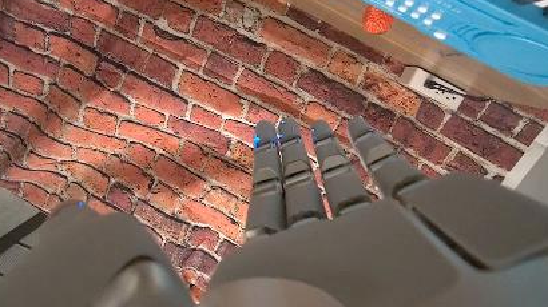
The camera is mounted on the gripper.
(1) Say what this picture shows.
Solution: A dark grey robot hand reaches out over a surface with a red brick pattern, with a blue plastic object and a small red-orange round item near the top right.
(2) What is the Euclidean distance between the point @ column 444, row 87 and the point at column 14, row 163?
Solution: About 125.2 cm.
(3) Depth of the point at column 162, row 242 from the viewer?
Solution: About 87.1 cm.
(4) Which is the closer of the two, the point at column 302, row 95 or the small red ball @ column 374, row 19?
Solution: The small red ball @ column 374, row 19.
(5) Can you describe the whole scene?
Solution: A dark grey robotic hand with blue marks near its fingertips fills the lower part of the view, above a slightly wrinkled covering printed with red bricks. Along the top right there is a tan strip, a bright blue plastic object with white spots and a small textured red-orange round item. A small white item with a dark opening or marking sits on the brick pattern at the right.
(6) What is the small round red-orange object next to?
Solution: It is next to the blue plastic object at the top right.
